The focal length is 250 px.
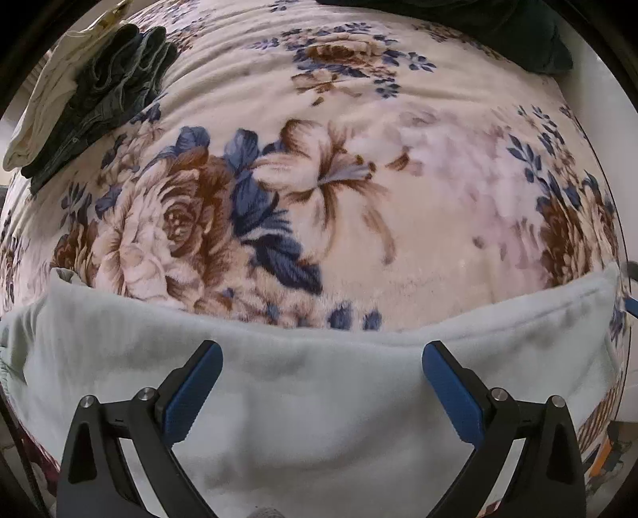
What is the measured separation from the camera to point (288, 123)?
192mm

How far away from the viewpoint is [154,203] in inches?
7.12

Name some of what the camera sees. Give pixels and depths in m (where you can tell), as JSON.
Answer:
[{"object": "dark green folded garment", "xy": [104, 87]}, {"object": "floral blanket", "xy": [339, 179], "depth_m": 0.180}]

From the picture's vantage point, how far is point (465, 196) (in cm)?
17.7

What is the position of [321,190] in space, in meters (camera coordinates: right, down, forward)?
(-0.001, -0.060, 0.178)

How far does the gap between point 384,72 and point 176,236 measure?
0.908 ft

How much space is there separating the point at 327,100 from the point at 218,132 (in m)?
0.110

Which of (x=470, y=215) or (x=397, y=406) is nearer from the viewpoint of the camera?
(x=397, y=406)

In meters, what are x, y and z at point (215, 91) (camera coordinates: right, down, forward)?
(-0.123, -0.205, 0.205)

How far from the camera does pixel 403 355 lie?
118 mm

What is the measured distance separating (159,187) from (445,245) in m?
0.254

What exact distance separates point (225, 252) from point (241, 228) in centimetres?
2.1

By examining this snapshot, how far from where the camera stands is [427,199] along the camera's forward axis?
176mm

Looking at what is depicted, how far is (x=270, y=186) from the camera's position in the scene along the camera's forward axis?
180 millimetres

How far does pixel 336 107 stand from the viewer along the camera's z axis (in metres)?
0.194

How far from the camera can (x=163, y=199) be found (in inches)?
7.12

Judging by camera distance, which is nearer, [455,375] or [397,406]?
[455,375]
